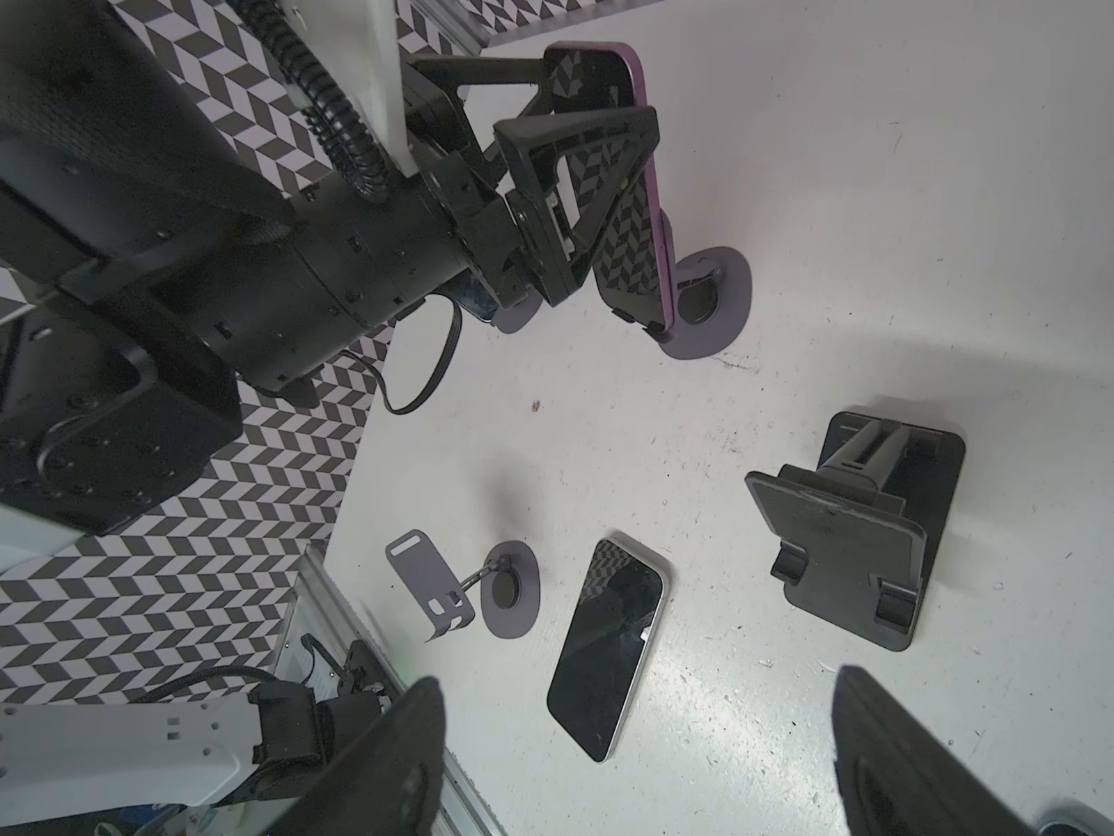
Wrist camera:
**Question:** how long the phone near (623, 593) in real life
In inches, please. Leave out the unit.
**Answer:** 5.7

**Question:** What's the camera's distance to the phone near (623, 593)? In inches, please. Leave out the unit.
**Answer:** 13.9

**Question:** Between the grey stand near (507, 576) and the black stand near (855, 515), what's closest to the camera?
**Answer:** black stand

